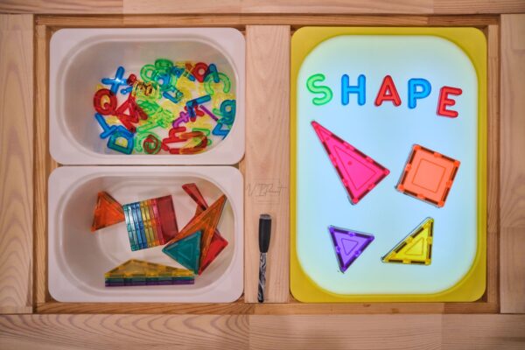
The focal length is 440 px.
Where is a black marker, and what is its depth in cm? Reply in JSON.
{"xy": [263, 251], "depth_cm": 64.4}
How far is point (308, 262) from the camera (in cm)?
66.1
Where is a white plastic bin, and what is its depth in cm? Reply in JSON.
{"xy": [133, 54], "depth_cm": 73.4}
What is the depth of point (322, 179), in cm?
66.6
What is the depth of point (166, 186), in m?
0.769
